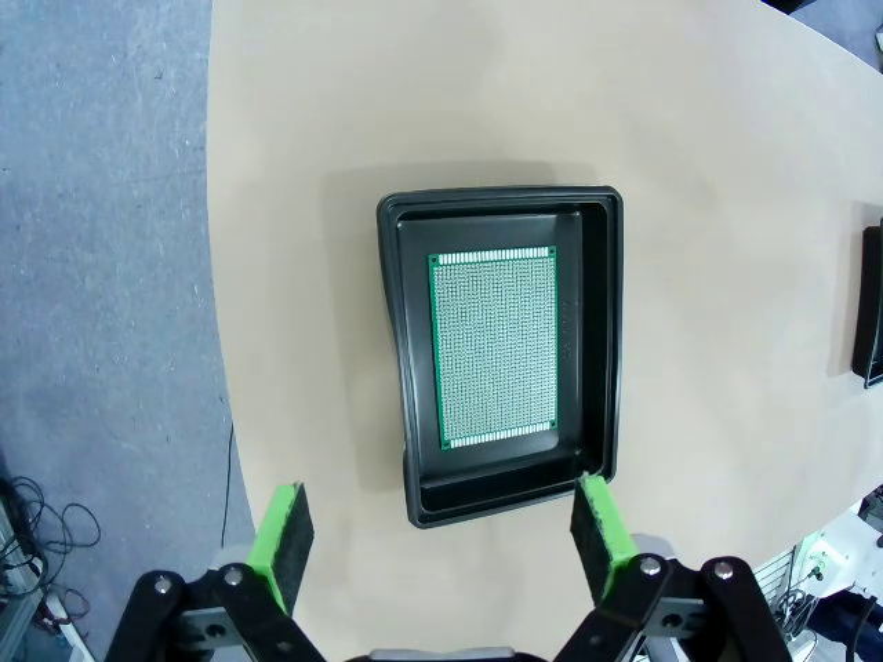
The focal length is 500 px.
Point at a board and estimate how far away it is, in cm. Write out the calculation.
Pixel: (495, 348)
Endpoints: (491, 250), (502, 438)
Apparent size = √((502 − 491)² + (438 − 250)²) = 188 px
Actual size ≈ 11.8 cm
Distance from the camera = focal length × actual size ÷ apparent size = 500 × 11.8 ÷ 188 = 31.4 cm
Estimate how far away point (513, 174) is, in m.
0.279
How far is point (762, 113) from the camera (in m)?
0.322
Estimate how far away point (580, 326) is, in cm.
30.5
